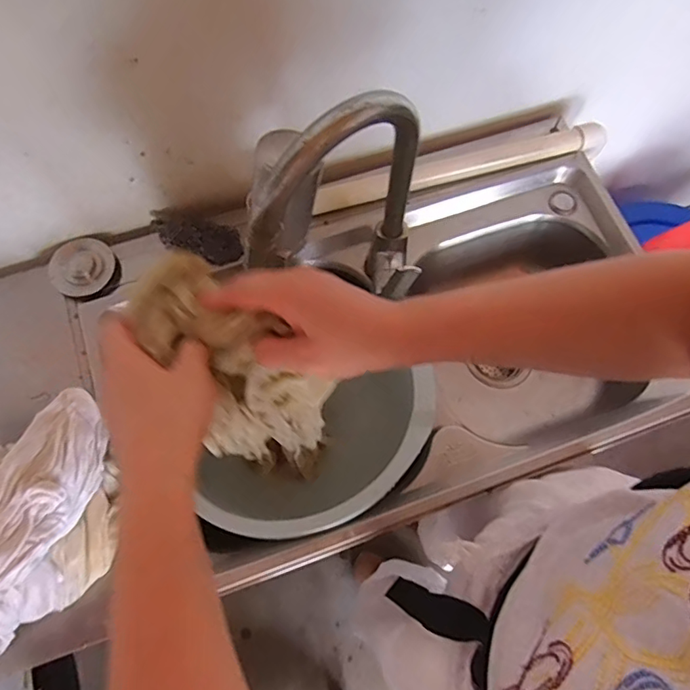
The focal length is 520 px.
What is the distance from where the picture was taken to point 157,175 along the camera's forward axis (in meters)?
0.648

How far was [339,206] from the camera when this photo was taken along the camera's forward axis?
722mm

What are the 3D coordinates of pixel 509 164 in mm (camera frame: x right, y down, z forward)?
(239, -262, 759)

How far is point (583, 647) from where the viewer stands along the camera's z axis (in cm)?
24.3

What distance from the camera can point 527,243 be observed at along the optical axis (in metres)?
0.781

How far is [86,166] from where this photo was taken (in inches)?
23.89

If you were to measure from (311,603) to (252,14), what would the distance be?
1.202 meters

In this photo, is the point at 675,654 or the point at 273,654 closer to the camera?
the point at 675,654

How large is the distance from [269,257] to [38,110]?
0.302m

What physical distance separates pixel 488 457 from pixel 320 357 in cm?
38.0

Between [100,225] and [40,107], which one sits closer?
[40,107]

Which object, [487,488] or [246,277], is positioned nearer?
[246,277]

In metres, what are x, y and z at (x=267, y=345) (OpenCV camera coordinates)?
(-0.053, 0.000, 0.355)

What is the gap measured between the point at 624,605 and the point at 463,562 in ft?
0.759

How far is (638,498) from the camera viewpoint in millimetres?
418

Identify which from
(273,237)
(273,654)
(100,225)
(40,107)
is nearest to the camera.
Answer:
(273,237)

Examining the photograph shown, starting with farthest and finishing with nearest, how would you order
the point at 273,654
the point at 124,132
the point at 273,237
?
the point at 273,654
the point at 124,132
the point at 273,237

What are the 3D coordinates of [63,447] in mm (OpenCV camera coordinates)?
(-297, 108, 550)

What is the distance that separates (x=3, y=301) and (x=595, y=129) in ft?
2.804

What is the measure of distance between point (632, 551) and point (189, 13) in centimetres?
56.2

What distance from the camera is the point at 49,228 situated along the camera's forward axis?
26.85 inches

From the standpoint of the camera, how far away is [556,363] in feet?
1.187

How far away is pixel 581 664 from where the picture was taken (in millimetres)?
237
